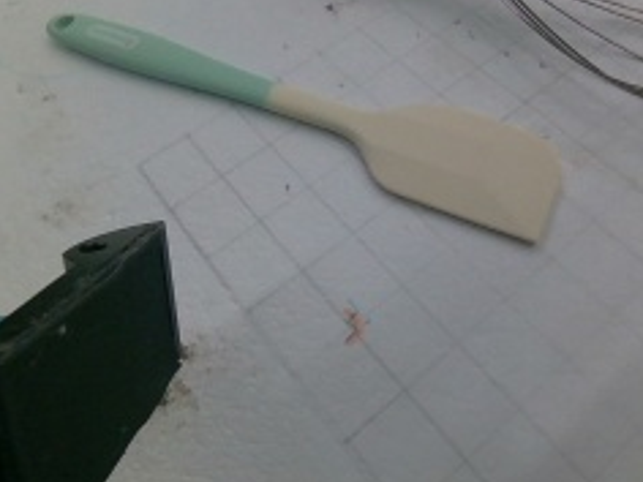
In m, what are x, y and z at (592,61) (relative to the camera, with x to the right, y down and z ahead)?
(0.100, -0.066, 0.205)

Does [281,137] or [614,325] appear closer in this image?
[614,325]

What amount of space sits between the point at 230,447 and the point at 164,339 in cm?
7.5

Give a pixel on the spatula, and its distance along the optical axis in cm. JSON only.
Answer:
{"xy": [366, 140], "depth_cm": 19.9}

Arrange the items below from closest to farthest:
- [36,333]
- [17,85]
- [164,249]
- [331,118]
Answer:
[36,333]
[164,249]
[331,118]
[17,85]

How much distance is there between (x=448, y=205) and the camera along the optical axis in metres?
0.183

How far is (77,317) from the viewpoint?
0.072 m

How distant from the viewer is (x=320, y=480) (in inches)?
6.03

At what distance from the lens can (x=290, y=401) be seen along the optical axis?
164 mm

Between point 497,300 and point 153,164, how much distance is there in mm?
125

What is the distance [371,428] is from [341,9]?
0.165 metres

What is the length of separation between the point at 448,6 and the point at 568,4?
4.8 cm

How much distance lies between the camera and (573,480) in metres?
0.142

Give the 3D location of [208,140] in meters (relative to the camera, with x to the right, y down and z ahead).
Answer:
(-0.039, -0.036, 0.214)

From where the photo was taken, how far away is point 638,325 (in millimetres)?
157

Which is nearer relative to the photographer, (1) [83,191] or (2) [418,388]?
(2) [418,388]

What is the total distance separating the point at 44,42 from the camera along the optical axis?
253 mm

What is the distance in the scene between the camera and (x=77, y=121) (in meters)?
0.228
